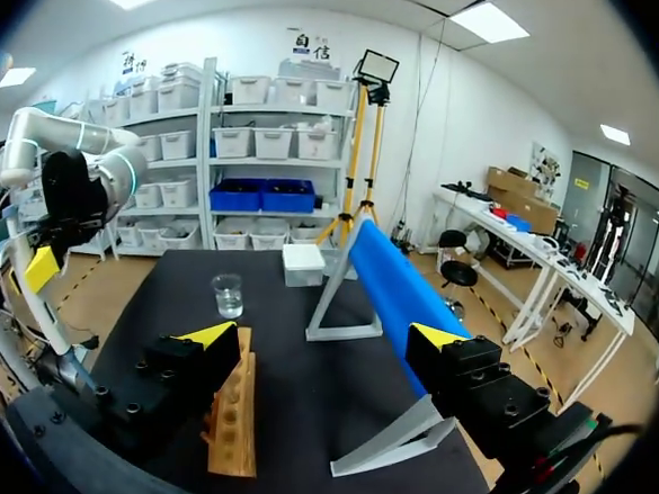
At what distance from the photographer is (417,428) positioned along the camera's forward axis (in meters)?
0.139

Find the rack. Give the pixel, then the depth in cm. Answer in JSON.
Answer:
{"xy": [234, 424], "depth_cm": 21.2}

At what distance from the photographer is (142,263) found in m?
1.812

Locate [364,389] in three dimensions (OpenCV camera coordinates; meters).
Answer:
(0.063, 0.255, 0.366)

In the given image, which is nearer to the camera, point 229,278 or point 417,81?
point 229,278

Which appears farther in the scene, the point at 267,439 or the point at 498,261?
the point at 498,261

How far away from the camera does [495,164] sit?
2.614 m

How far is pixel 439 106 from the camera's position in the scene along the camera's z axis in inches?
85.95

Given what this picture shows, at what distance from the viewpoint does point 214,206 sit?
1.737 metres

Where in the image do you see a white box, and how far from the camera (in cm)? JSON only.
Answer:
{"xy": [303, 263], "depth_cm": 62.3}

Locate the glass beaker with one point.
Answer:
(228,295)

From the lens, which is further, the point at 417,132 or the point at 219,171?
the point at 417,132

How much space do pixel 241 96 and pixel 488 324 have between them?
265.8 centimetres

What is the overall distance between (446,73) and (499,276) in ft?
8.214

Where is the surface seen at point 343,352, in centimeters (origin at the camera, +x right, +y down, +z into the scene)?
(2.8, 21.3, 44.5)

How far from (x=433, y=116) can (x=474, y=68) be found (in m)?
1.108

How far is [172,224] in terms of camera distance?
194.4 centimetres

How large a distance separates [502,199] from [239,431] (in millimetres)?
3414

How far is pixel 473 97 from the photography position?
2.155 meters

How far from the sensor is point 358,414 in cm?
31.9
